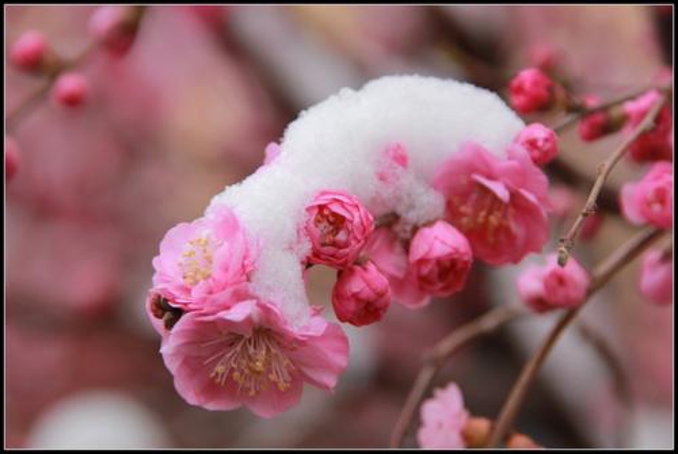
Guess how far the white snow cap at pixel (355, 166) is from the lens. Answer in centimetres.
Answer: about 17.5 cm
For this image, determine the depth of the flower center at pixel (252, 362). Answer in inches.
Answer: about 6.7 in
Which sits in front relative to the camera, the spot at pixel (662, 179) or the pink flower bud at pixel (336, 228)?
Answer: the pink flower bud at pixel (336, 228)
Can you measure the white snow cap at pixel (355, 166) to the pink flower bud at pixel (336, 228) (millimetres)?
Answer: about 14 mm
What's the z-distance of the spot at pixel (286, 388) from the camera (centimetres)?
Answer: about 17.4 cm
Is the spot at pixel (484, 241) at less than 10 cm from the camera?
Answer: no
